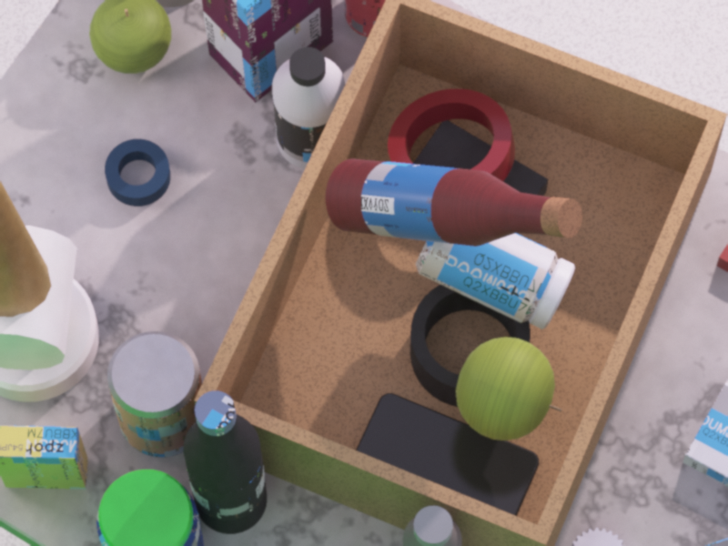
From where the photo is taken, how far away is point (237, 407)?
2.16m

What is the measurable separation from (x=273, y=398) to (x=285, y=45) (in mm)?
304

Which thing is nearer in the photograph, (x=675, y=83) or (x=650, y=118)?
(x=650, y=118)

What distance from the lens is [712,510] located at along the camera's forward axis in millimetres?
2253

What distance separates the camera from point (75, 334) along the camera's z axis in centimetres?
227.6

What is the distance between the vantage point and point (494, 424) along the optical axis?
2.17 metres

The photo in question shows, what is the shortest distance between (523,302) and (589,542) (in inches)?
8.09

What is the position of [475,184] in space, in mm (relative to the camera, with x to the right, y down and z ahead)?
(87, -69, 2131)

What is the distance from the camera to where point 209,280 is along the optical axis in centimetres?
233.0

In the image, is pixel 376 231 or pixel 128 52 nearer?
pixel 376 231

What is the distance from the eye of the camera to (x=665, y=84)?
10.676 feet

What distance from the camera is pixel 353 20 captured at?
94.23 inches

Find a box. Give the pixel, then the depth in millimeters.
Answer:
(43,457), 2185 millimeters

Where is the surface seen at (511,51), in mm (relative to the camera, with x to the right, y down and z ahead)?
(124, -185, 2286)

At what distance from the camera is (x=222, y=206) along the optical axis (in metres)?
2.36

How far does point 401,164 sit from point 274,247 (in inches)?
4.86

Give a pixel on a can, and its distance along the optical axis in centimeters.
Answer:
(155,391), 217.8 centimeters

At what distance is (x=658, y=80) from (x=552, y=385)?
3.722 feet

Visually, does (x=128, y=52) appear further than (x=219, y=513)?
Yes
